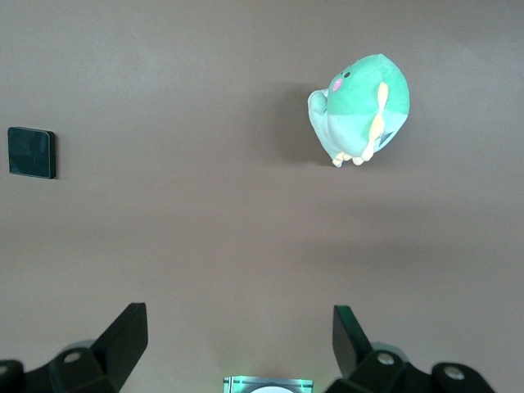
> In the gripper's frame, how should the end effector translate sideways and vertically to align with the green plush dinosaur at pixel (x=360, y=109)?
5.1 in to the right and 5.5 in up
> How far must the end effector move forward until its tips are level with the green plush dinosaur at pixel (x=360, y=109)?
9.4 in
